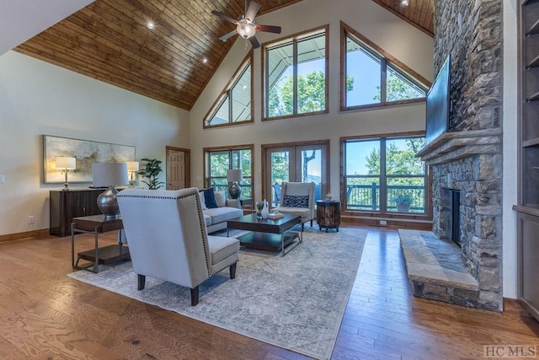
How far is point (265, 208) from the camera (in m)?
3.891
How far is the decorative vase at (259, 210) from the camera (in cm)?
398.6
